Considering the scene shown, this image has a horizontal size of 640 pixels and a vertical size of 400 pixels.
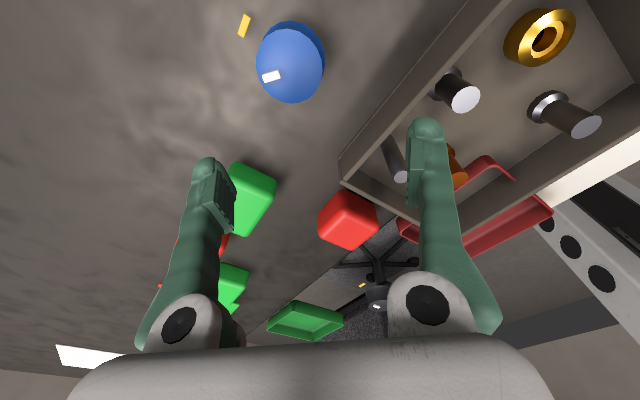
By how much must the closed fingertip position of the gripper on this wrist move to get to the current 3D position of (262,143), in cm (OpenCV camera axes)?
(-6.1, -4.1, 12.9)

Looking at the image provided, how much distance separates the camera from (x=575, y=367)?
261.9cm

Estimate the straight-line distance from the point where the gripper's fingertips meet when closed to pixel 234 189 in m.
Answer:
0.051

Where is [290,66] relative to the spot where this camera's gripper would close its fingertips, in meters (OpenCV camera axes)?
(-0.019, -0.079, 0.044)

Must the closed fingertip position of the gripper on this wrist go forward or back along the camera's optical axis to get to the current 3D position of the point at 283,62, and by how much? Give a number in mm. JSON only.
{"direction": "forward", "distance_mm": 42}

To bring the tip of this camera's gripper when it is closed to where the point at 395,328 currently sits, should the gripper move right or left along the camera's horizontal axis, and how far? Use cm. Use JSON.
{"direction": "right", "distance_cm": 2.1}

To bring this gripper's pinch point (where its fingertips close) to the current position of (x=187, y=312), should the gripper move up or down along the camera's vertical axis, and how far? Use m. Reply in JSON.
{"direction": "down", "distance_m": 0.054}

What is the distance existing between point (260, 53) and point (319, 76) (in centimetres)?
4.7

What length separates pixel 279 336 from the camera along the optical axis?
110.67 inches

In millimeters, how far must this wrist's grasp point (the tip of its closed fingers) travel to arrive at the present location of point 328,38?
130

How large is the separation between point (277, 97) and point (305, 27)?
58mm

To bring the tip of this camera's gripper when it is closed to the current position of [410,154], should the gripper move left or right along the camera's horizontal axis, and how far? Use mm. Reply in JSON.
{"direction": "right", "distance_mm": 43}

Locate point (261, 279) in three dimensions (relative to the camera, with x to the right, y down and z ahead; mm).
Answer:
(-116, 158, 462)

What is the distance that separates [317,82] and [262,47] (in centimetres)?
4.7

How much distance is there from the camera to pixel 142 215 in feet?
1.123

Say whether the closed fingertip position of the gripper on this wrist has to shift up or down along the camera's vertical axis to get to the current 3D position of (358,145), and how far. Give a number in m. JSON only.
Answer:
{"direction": "up", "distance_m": 0.031}

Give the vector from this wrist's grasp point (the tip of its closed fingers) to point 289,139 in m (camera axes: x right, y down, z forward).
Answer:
(-0.030, -0.044, 0.125)

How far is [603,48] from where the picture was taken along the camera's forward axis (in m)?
0.192

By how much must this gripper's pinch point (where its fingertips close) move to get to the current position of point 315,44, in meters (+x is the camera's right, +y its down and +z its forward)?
(0.000, -0.095, 0.042)

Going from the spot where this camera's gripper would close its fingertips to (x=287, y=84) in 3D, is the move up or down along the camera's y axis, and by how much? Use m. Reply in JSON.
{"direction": "up", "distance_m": 0.069}
